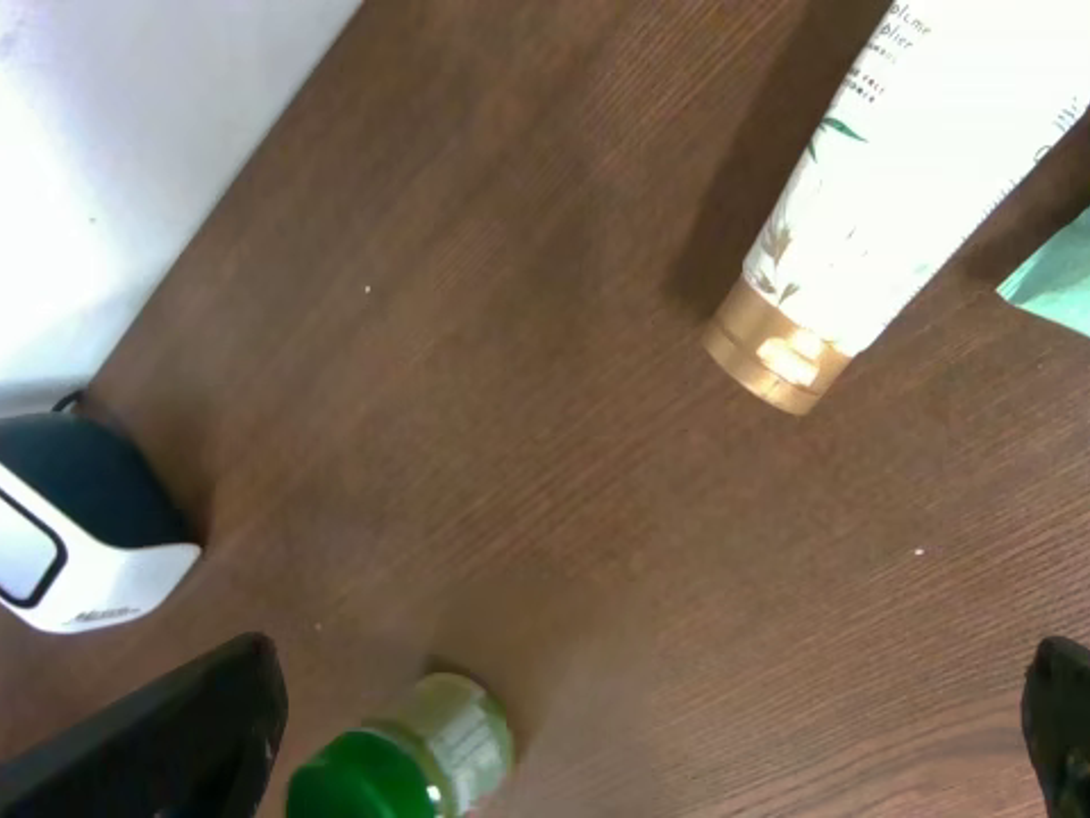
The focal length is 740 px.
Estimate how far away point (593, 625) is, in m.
0.336
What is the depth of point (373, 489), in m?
0.380
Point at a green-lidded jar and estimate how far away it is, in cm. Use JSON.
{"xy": [421, 762], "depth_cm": 31.1}
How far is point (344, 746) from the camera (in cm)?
30.9
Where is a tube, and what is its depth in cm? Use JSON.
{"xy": [977, 71], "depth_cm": 20.8}
